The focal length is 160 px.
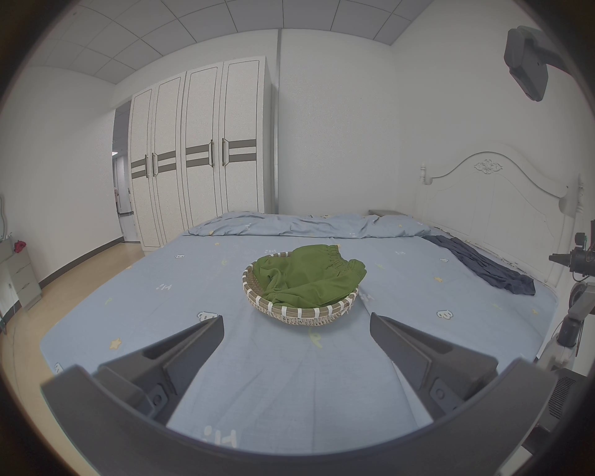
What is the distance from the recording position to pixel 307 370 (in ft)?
0.727

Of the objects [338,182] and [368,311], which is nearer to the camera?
[368,311]

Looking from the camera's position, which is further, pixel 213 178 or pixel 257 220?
pixel 213 178

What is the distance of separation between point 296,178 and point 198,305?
171.2cm

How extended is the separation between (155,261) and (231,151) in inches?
42.70

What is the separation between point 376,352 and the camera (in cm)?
24.2

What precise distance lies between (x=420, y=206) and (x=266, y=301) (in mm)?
1732

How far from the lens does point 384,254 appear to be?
26.35 inches

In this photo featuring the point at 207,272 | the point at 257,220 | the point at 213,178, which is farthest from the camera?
the point at 213,178

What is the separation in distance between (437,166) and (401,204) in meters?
0.719

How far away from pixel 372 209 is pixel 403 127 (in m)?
1.140

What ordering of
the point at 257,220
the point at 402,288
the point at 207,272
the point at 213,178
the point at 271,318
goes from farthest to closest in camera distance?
the point at 213,178 > the point at 257,220 > the point at 207,272 > the point at 402,288 > the point at 271,318

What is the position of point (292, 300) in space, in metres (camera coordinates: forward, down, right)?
(0.287, 0.115, -0.010)

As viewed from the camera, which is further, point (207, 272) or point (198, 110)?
point (198, 110)

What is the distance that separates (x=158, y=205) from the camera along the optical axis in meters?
1.346

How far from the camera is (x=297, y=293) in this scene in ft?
1.013

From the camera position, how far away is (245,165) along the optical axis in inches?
50.05

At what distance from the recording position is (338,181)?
1.820 m

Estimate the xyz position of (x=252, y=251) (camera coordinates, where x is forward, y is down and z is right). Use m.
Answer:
(0.697, 0.058, -0.198)

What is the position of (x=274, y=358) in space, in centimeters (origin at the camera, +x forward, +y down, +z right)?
(24.2, 21.3, -4.0)

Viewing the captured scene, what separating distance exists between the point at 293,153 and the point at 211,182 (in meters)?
0.959

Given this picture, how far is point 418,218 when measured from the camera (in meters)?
1.383

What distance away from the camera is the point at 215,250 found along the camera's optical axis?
0.702m
